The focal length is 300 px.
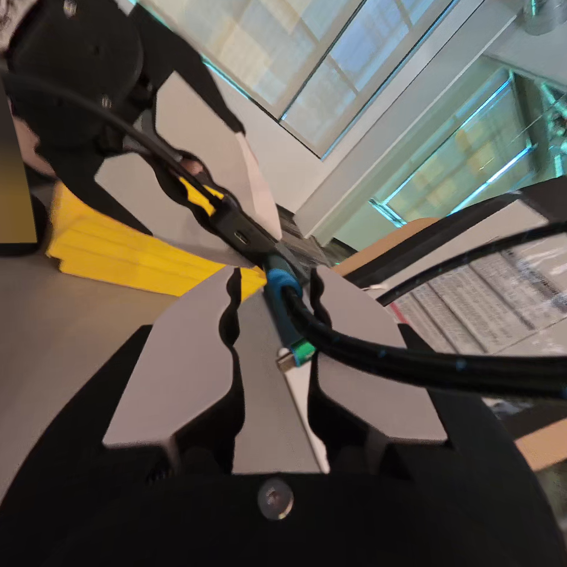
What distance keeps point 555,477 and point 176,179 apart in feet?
18.177

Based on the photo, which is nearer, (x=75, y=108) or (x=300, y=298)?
(x=300, y=298)

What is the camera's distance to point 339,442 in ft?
0.234

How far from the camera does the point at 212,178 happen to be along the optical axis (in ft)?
0.493

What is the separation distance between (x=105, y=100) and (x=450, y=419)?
18.4 cm

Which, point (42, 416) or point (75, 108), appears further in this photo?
point (42, 416)

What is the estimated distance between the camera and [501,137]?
434.2cm

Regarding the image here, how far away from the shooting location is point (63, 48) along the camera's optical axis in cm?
14.0

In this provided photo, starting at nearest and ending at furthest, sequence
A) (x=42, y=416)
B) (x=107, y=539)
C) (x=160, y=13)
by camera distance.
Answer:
(x=107, y=539) < (x=42, y=416) < (x=160, y=13)

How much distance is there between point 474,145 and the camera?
168.60 inches

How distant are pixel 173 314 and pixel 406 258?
43.7 centimetres

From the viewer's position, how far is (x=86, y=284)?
381mm

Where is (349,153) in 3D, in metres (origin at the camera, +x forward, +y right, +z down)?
(3.529, 0.755, -1.494)

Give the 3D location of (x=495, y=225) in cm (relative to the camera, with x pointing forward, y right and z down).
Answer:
(42.7, 29.4, -7.9)

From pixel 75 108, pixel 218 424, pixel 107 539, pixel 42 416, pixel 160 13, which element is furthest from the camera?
pixel 160 13

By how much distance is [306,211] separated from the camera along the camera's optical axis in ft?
12.520

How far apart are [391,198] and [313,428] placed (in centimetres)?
483.4

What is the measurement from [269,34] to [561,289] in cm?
298.0

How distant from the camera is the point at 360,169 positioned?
337.1 centimetres

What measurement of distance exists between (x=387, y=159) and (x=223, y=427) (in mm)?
3906

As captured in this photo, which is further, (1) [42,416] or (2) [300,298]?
(1) [42,416]

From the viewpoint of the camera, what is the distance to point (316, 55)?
2736mm

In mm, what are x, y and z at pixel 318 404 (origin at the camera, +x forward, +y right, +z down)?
(72, 8, 29)
